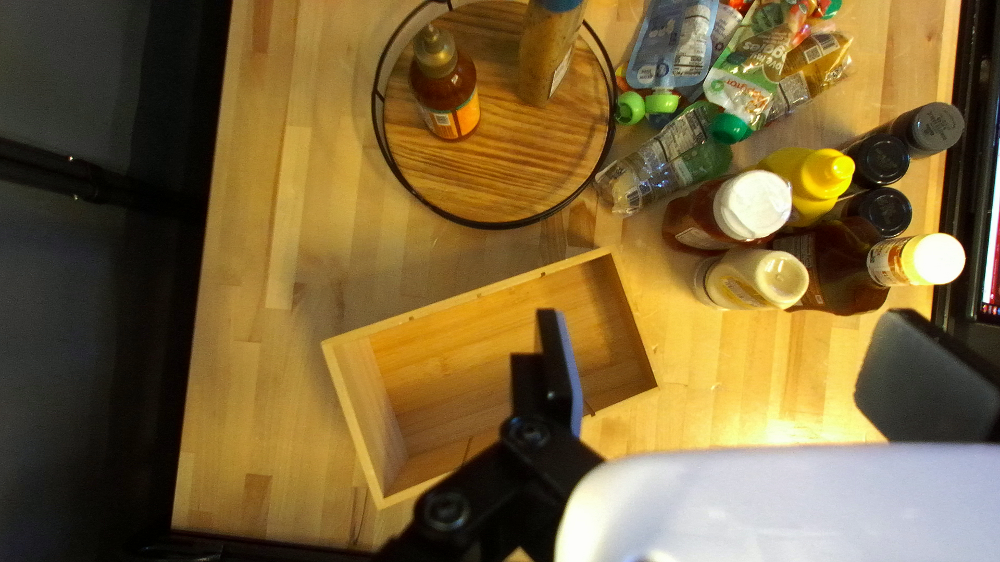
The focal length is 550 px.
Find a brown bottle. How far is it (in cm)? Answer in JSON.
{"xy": [442, 69], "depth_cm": 41.1}
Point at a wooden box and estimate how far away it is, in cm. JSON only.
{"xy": [422, 363], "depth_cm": 56.2}
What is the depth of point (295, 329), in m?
0.577
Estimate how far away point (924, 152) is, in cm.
46.3
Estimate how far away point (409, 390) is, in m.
0.562
